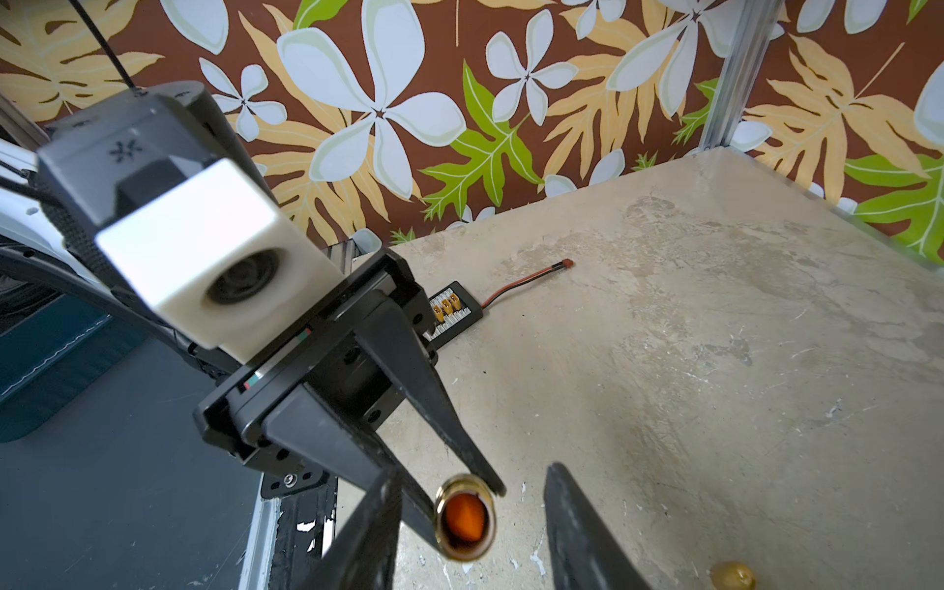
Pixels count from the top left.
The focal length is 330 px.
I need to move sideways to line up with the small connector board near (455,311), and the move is 0.023 metres left.
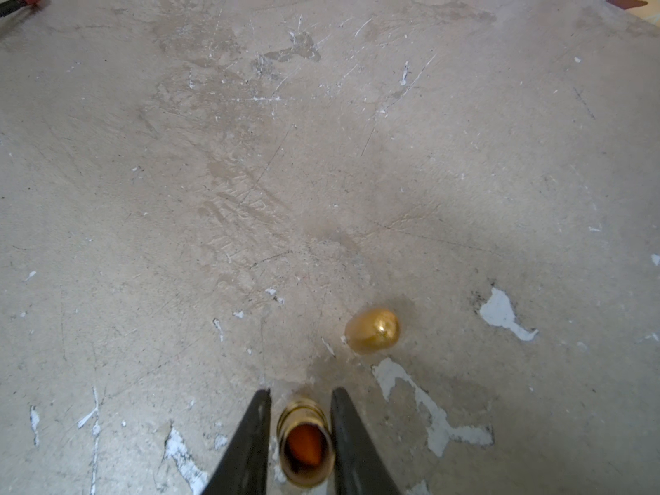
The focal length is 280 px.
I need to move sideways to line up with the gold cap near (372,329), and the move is 0.030 metres right.
